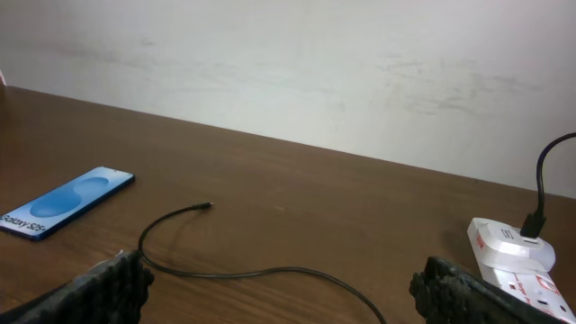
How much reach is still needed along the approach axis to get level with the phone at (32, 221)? 21.6 centimetres
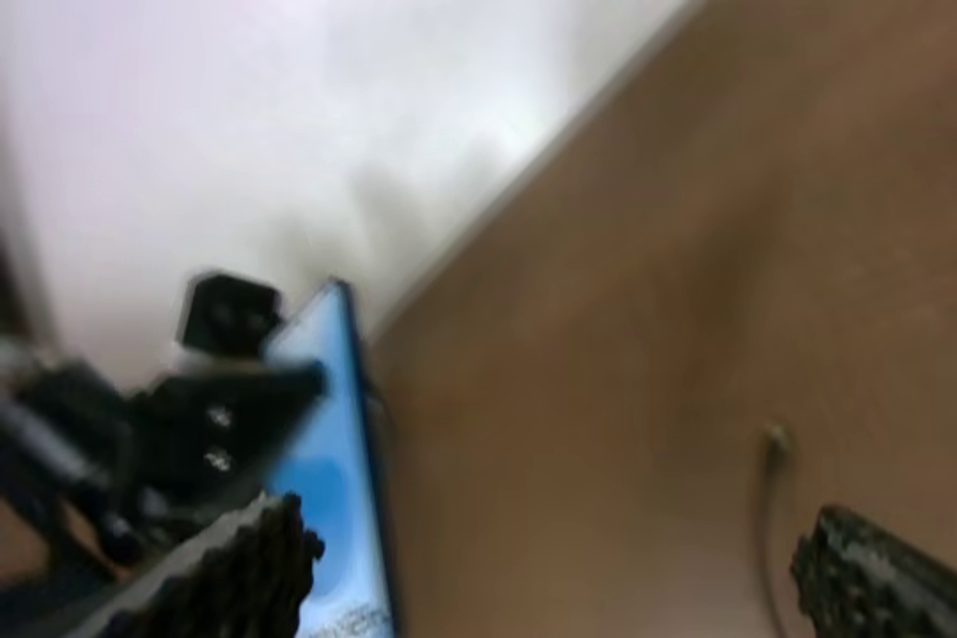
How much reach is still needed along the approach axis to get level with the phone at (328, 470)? 10.2 centimetres
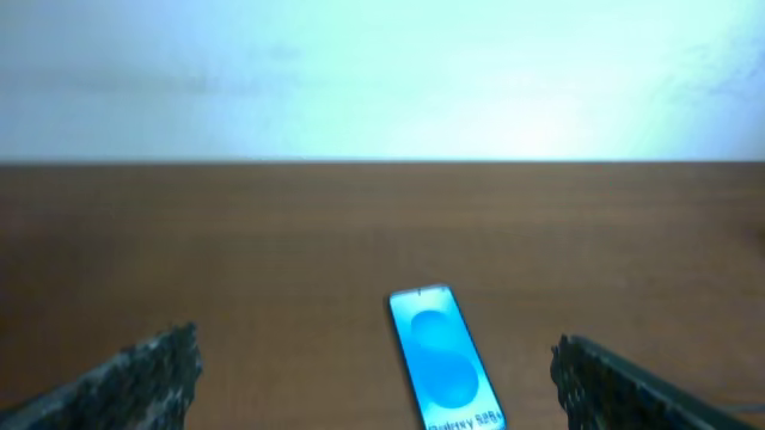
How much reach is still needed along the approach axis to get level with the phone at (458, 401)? 17.3 centimetres
